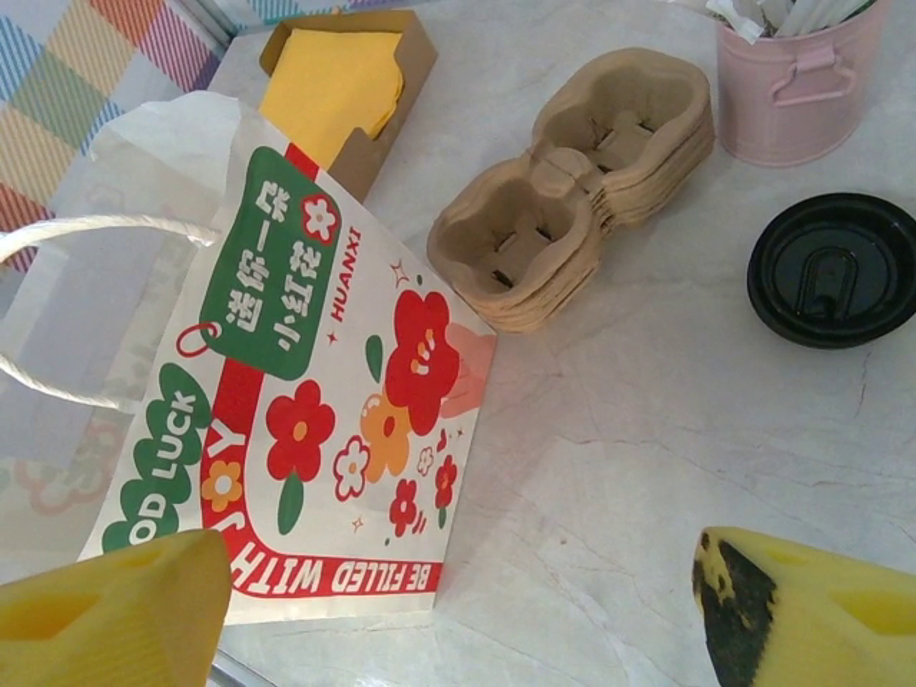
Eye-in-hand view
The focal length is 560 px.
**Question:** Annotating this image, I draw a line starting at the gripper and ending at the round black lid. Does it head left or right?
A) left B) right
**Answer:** B) right

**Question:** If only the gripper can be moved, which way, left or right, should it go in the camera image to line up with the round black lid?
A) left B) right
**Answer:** B) right

